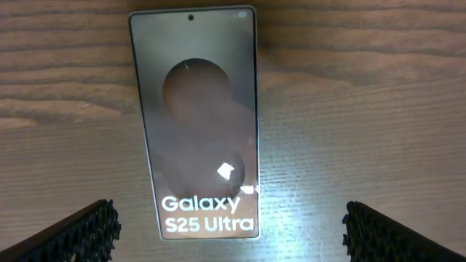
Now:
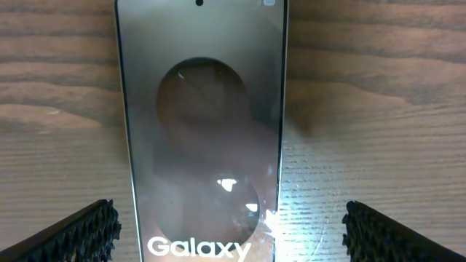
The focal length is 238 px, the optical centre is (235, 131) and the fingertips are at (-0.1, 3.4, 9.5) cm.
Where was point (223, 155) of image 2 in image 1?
[214, 131]
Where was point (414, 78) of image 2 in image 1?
[357, 66]
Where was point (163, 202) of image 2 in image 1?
[171, 169]
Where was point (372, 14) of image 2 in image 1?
[321, 19]
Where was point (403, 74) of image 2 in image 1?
[348, 64]
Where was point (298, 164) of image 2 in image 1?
[273, 136]
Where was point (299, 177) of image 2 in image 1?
[274, 146]
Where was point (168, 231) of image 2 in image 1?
[176, 191]
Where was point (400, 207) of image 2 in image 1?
[353, 166]
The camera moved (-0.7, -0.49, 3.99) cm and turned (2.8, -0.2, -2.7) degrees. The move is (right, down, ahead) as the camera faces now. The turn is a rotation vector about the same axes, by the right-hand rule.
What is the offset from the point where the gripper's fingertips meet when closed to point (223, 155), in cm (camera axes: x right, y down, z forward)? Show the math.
In image 1: (214, 131)
Lens distortion: small
With the camera's turn undone = (214, 131) rotated by (-2.8, 0.2, 2.7) degrees = (215, 142)
Parallax in y = 142 − 155 = -13 px
Pixels from centre = 142 − 131 = 11 px
Depth = (focal length × move down − pixels from centre × move ahead) / parallax = (238 × (-0.49) − 11 × 3.99) / (-13) = (-116.62 − 43.89) / (-13) = -160.51 / (-13) = 12.3 cm
Right of the camera = (x − centre x) × depth / focal length = (223 − 235) × 12.3 / 238 = -0.6 cm
Down from the camera = (y − centre y) × depth / focal length = (155 − 131) × 12.3 / 238 = 1.2 cm
Offset = (right, down, depth) − fingertips = (-0.6, 1.2, 12.3) − (-0.1, 3.4, 9.5) = (-0.5, -2.2, 2.8) cm
Would closing now pinch that exact spot? no
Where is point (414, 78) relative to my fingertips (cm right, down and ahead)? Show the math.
In image 1: (357, 66)
Lens distortion: small
With the camera's turn undone = (357, 66) rotated by (-2.8, 0.2, 2.7) degrees = (359, 84)
Parallax in x = 359 − 414 = -55 px
Pixels from centre = 359 − 235 = 124 px
Depth = (focal length × move right − pixels from centre × move ahead) / parallax = (238 × (-0.7) − 124 × 3.99) / (-55) = (-166.6 − 494.76) / (-55) = -661.36 / (-55) = 12.0 cm
Right of the camera ≈ 9.2 cm
Down from the camera ≈ -2.7 cm
Offset = (right, down, depth) − fingertips = (9.2, -2.7, 12.0) − (-0.1, 3.4, 9.5) = (9.3, -6.1, 2.5) cm
Would closing now pinch that exact spot? no
